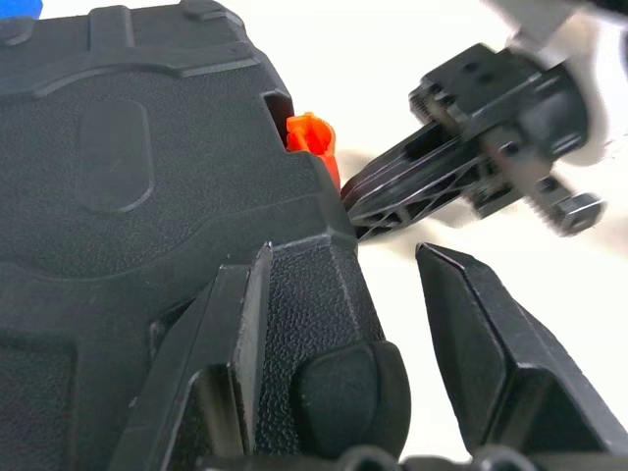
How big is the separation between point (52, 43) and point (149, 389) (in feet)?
0.55

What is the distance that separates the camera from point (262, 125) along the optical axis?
0.469 feet

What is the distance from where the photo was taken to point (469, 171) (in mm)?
153

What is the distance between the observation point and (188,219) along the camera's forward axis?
117 mm

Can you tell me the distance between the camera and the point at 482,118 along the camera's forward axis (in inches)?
5.38

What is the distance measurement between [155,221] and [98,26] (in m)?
0.11

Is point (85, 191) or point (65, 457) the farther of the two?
point (85, 191)

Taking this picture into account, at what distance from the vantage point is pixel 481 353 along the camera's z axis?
68 millimetres

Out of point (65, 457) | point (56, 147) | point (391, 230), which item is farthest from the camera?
point (391, 230)

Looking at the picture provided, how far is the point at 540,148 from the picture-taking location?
0.421ft

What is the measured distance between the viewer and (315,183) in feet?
0.42

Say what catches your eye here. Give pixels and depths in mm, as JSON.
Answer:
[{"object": "case", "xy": [148, 196], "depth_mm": 120}]

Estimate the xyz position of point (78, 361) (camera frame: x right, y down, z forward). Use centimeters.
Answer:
(-5.5, 2.9, 9.1)

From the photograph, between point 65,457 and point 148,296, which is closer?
point 65,457

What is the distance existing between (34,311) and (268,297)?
2.32 inches

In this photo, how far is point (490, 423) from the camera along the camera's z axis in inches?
2.61

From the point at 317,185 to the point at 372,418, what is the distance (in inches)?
2.82

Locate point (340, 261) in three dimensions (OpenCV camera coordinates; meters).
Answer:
(0.008, 0.007, 0.115)
